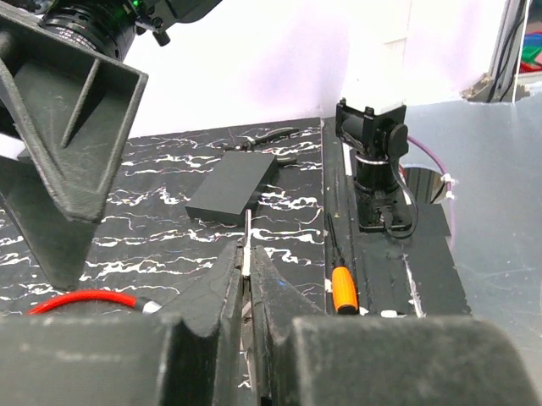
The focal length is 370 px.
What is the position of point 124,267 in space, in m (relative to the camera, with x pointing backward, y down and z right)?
(-0.532, 0.096, -0.217)

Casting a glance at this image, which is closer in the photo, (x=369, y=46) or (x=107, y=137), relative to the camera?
(x=107, y=137)

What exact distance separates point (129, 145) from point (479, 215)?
703 mm

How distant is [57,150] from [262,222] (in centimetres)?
41.6

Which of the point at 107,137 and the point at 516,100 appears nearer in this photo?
the point at 107,137

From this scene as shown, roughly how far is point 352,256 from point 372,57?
9.82 inches

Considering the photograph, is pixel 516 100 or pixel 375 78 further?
pixel 516 100

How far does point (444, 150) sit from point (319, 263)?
31.9cm

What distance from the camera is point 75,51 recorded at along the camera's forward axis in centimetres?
17.2

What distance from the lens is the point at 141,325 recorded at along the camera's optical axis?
0.107 feet

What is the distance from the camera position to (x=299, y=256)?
19.74 inches

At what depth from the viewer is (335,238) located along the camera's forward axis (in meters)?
0.521

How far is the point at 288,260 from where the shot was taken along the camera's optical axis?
19.56 inches

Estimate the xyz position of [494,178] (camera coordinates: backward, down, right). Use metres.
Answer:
(-0.560, -0.036, 0.333)

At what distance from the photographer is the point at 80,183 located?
0.509ft

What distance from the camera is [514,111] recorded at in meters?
0.687

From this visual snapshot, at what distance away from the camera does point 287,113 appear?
81.5 cm
